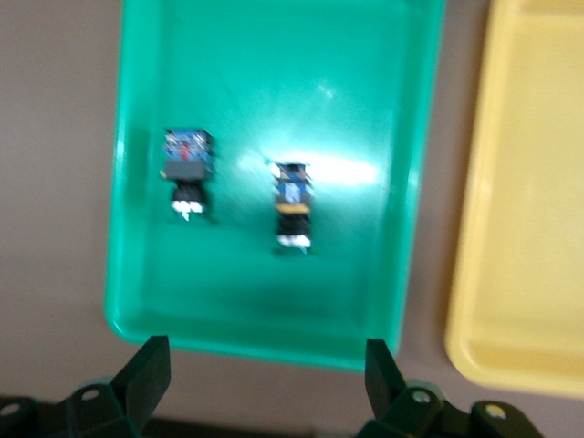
1. Would the test x > width / 2 evaluate to true for the yellow tray at 516,318?
yes
2. If you faced the camera, which of your ears, right or left, would be nearer to the yellow tray at 516,318?
left
